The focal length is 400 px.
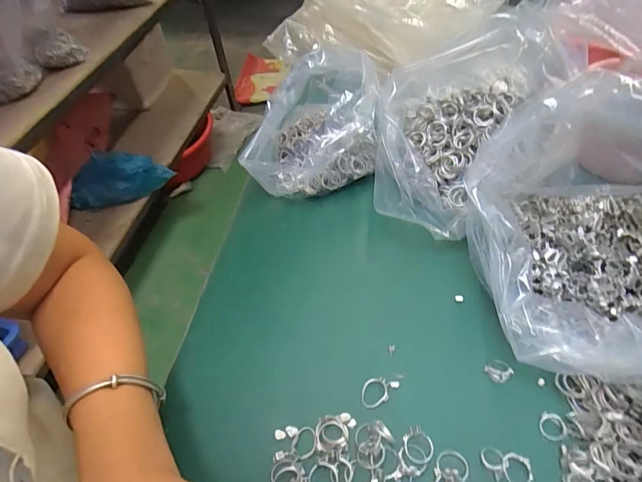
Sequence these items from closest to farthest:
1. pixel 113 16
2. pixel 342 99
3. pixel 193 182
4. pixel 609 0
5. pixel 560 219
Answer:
pixel 560 219 < pixel 342 99 < pixel 609 0 < pixel 113 16 < pixel 193 182

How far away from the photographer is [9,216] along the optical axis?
24.4 centimetres

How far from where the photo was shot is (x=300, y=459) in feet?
0.94

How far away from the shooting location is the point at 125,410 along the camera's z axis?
0.25 m

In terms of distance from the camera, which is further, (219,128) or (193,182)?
(219,128)

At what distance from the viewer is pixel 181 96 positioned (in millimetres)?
1525

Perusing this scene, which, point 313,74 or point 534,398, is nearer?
point 534,398

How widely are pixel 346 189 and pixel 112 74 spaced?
4.035 feet

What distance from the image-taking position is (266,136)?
1.451 ft

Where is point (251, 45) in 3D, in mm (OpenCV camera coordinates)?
(-320, -902, 1860)

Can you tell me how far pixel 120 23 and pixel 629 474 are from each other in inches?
49.52

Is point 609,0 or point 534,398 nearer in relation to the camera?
point 534,398

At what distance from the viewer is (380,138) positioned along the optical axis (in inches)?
16.57

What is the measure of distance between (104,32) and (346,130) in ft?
3.04

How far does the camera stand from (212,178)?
4.969 feet

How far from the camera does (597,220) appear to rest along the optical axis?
1.030ft

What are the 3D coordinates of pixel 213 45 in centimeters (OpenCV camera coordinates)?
(-52.5, -96.0, 197.1)

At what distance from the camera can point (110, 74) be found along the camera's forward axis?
1317 millimetres

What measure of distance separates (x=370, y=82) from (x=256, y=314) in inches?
10.40

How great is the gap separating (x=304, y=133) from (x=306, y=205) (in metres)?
0.10

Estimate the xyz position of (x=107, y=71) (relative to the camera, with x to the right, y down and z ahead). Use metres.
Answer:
(-0.691, -0.550, 1.305)

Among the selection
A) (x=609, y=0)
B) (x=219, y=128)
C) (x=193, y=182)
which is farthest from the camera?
(x=219, y=128)

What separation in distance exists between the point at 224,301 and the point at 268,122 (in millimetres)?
201
